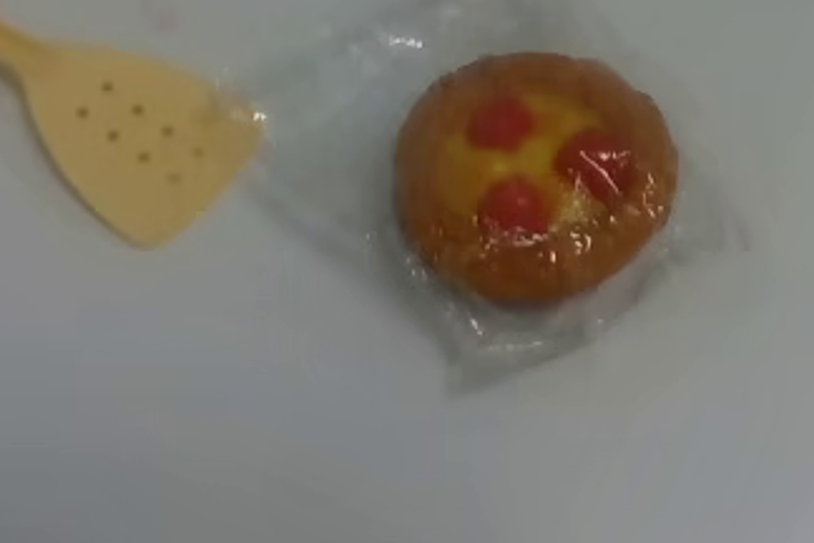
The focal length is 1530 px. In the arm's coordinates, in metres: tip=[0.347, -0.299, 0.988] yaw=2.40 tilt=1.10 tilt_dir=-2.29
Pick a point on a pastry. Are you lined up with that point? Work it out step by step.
Pastry: pixel (536, 177)
Going straight down, the gripper lands: below the image
Offset right in the image ≈ -0.009 m
Offset up in the image ≈ 0.172 m
Image right, in the arm's axes = (cos(yaw), sin(yaw)) = (cos(2.40), sin(2.40)) = (-0.737, 0.675)
Image up, in the arm's axes = (-sin(yaw), cos(yaw)) = (-0.675, -0.737)
Move = offset right · image right + offset up · image up = -0.009 · (-0.737, 0.675) + 0.172 · (-0.675, -0.737) = (-0.109, -0.133) m
Target = tip + move = (0.347, -0.299) + (-0.109, -0.133) = (0.238, -0.432) m
Distance to move = √((-0.109)² + (-0.133)²) = 0.172 m
Lined up (within 0.02 m)? 0.172 ≥ 0.02, so no
